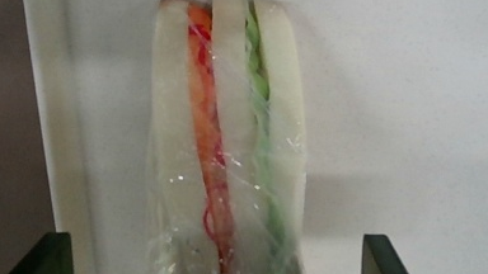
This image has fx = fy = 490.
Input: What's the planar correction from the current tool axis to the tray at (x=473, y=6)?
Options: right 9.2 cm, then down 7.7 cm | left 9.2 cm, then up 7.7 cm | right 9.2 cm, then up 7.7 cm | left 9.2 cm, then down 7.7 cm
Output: right 9.2 cm, then up 7.7 cm
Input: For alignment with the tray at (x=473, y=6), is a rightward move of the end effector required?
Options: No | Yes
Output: Yes
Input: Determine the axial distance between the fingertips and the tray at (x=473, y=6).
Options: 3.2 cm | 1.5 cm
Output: 3.2 cm
